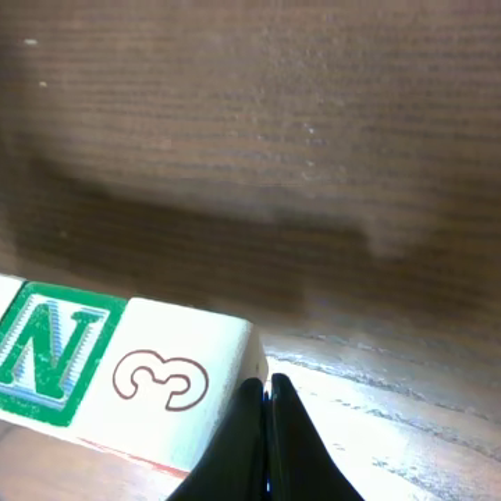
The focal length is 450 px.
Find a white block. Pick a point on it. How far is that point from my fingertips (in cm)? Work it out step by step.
Where the fingertips would meet: pixel (253, 414), depth ≈ 9.5 cm
White block: pixel (183, 354), depth ≈ 9.2 cm
Ahead = object depth − fingertip depth = 9.2 − 9.5 = -0.3 cm
Right of the fingertips ≈ -1.4 cm
Down from the fingertips ≈ -1.3 cm
Straight-line distance = √(ahead² + right² + down²) = √((-0.3)² + (-1.4)² + (-1.3)²) = 1.9 cm
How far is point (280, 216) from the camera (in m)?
0.143
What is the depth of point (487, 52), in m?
0.123
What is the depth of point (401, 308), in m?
0.132
